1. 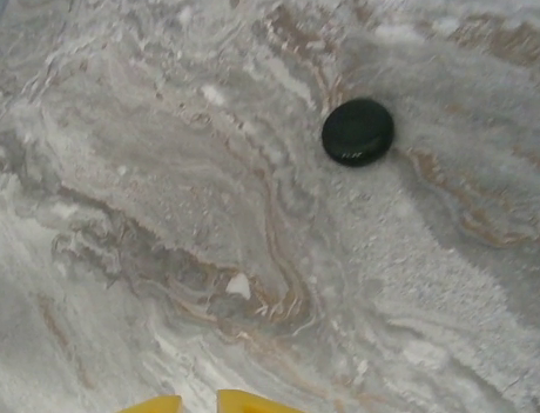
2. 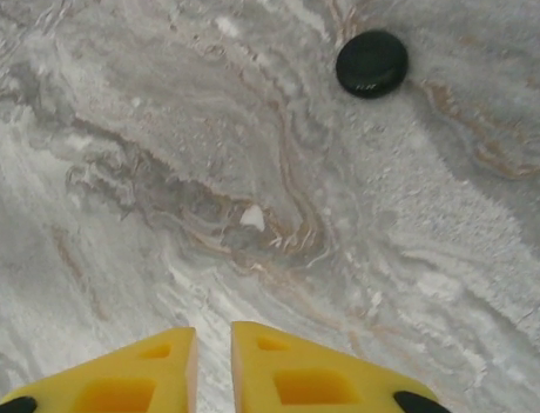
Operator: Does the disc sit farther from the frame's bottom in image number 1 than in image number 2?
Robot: no
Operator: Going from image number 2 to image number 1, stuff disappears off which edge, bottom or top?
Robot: bottom
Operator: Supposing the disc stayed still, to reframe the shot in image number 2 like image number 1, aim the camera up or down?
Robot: up
